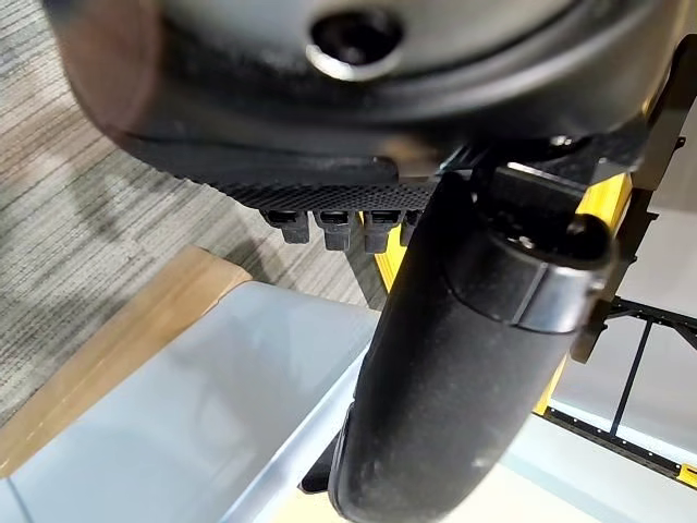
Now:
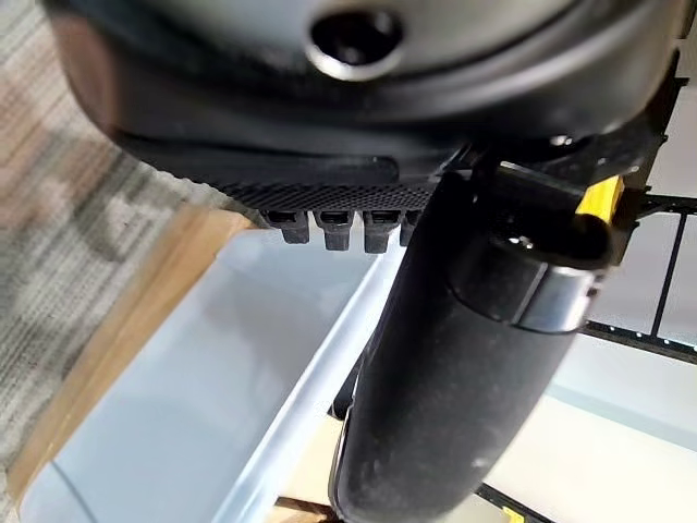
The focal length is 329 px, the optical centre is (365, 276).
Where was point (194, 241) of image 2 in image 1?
[193, 284]
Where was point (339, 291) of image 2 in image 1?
[325, 371]
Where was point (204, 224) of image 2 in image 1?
[206, 271]
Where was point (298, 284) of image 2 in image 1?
[288, 354]
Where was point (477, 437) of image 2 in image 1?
on the gripper
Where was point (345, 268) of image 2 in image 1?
[335, 349]
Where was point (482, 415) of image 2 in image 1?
on the gripper
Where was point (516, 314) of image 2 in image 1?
on the gripper
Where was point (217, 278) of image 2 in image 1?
[209, 327]
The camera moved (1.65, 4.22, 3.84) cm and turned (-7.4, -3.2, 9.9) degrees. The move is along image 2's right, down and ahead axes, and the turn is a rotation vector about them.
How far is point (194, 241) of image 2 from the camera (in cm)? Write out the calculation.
In image 1: (193, 284)
Lens distortion: small
Corrected for the turn = (193, 284) rotated by (7.4, 3.2, -9.9) degrees = (216, 269)
Parallax in y = 269 - 241 = 28 px
Pixels from centre = 269 - 276 = -7 px
Depth = (focal length · move down - pixels from centre · move ahead) / parallax = (329 · 4.22 - (-7) · 3.84) / 28 = (1388.38 - (-26.88)) / 28 = 1415.26 / 28 = 50.5 cm
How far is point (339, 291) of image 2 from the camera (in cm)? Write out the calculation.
In image 1: (325, 371)
Lens distortion: small
Corrected for the turn = (325, 371) rotated by (7.4, 3.2, -9.9) degrees = (357, 330)
Parallax in y = 330 - 291 = 39 px
Pixels from centre = 330 - 276 = 54 px
Depth = (focal length · move down - pixels from centre · move ahead) / parallax = (329 · 4.22 - 54 · 3.84) / 39 = (1388.38 - 207.36) / 39 = 1181.02 / 39 = 30.3 cm
